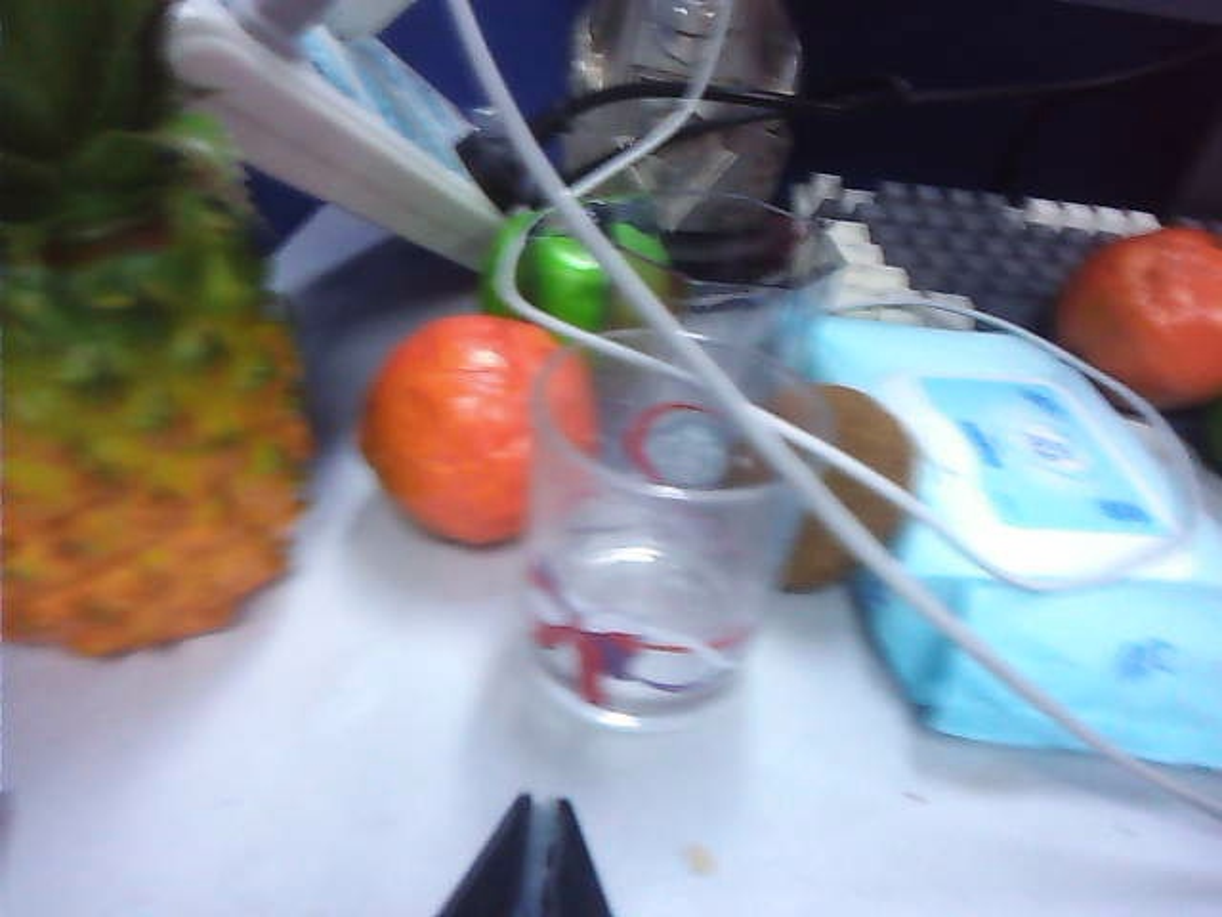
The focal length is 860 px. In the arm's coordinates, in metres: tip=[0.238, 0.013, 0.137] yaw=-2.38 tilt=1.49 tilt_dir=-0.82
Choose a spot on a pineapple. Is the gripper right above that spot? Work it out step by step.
Pineapple: at (159, 440)
Spot straight below the gripper: below the picture
Offset right in the picture: about -0.103 m
Offset up in the picture: about 0.120 m
Picture right, in the arm's axes = (cos(yaw), sin(yaw)) = (cos(-2.38), sin(-2.38)) = (-0.724, -0.690)
Picture up, in the arm's axes = (-sin(yaw), cos(yaw)) = (0.690, -0.724)
Move = offset right * picture right + offset up * picture up = -0.103 * (-0.724, -0.690) + 0.120 * (0.690, -0.724) = (0.157, -0.016) m
New position = tip + move = (0.238, 0.013) + (0.157, -0.016) = (0.395, -0.003) m
Length of the move = sqrt(0.157^2 + (-0.016)^2) = 0.158 m
Lined up (within 0.02 m)? 0.158 >= 0.02, so no
